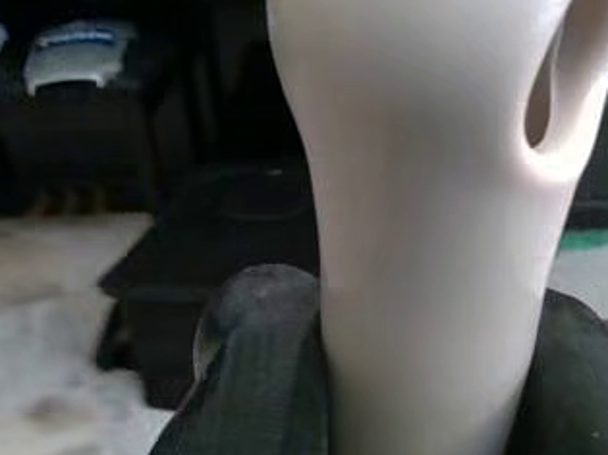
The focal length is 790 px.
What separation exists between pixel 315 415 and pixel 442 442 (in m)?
0.013

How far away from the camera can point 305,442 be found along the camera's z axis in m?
0.066

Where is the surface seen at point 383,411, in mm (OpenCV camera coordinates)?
(7, 17, 72)

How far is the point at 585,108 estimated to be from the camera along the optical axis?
0.065 meters

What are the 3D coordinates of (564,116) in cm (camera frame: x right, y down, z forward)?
(2.2, -0.9, 6.5)

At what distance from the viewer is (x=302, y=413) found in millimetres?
69

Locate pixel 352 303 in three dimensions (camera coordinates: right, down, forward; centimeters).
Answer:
(0.4, 0.7, 6.9)

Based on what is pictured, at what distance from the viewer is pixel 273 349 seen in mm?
76

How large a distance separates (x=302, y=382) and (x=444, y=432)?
14mm

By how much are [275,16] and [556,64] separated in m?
0.023

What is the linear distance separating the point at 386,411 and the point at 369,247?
17mm

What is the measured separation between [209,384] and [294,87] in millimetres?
29

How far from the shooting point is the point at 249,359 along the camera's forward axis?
0.248ft

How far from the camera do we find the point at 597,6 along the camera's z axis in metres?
0.062

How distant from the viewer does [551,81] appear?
6.3 cm

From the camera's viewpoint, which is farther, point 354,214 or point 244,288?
point 244,288

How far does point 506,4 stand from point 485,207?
15mm

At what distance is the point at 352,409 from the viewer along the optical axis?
74 mm

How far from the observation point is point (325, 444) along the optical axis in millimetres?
68
